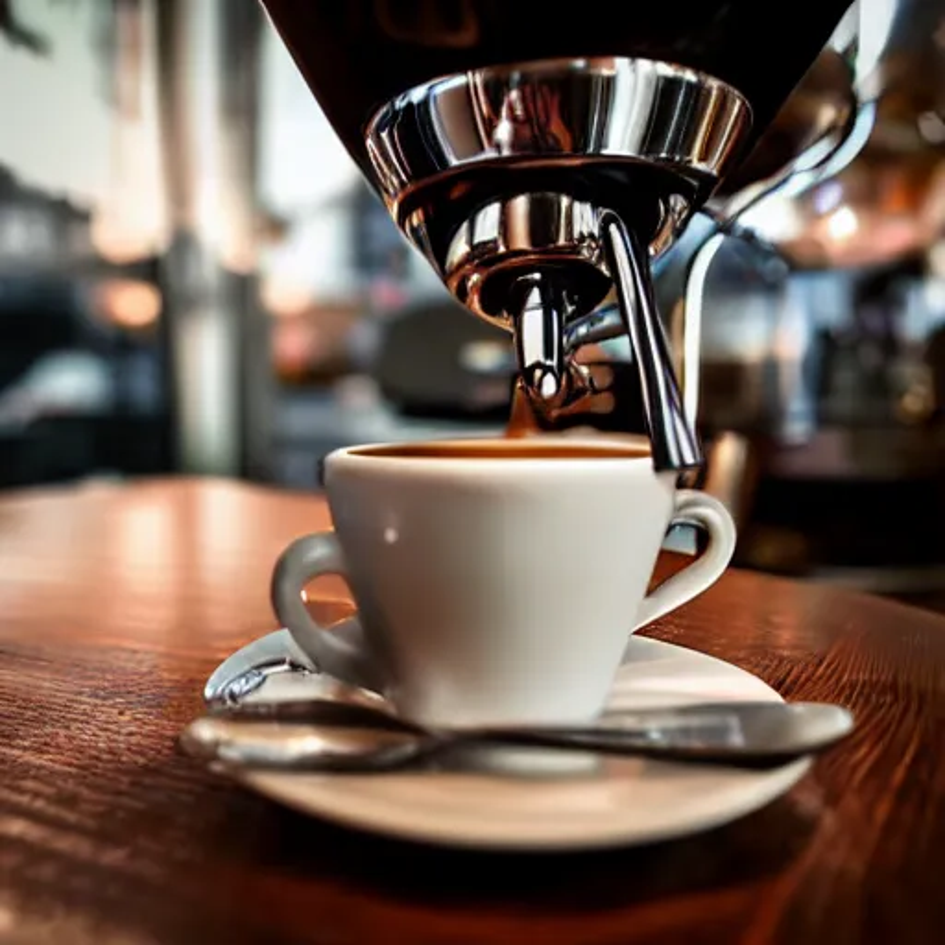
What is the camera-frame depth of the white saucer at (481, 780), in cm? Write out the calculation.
Edge pixels: (237, 773), (805, 773)
Physical size parallel to the image plane ≈ 11.9 cm
Size in the image = 805 − 237 = 568 px
Focal length ≈ 1080 px
Depth = focal length × physical size / size in the image = 1080 × 11.9 / 568 = 22.6 cm
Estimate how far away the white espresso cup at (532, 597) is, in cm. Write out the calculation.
Edge pixels: (273, 568), (725, 568)
Physical size parallel to the image plane ≈ 11.4 cm
Size in the image = 725 − 273 = 452 px
Depth = focal length × physical size / size in the image = 1080 × 11.4 / 452 = 27.2 cm
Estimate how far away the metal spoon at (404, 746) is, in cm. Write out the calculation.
Edge pixels: (184, 746), (851, 730)
Physical size parallel to the image plane ≈ 15.2 cm
Size in the image = √((851 − 184)² + (746 − 730)²) = 667 px
Depth = focal length × physical size / size in the image = 1080 × 15.2 / 667 = 24.6 cm
